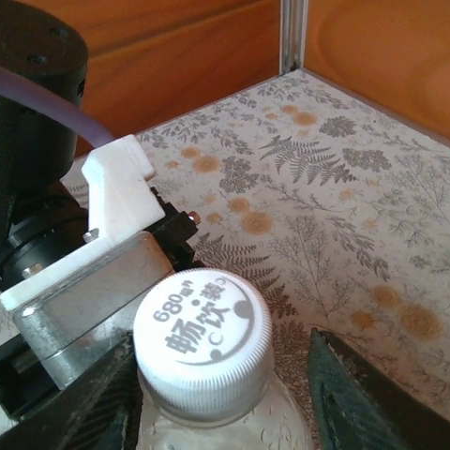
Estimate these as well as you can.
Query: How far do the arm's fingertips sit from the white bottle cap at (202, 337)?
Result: 25 millimeters
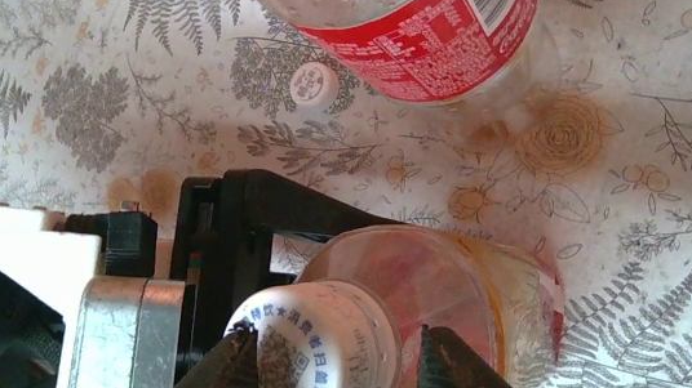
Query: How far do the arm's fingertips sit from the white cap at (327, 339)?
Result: 8 millimeters
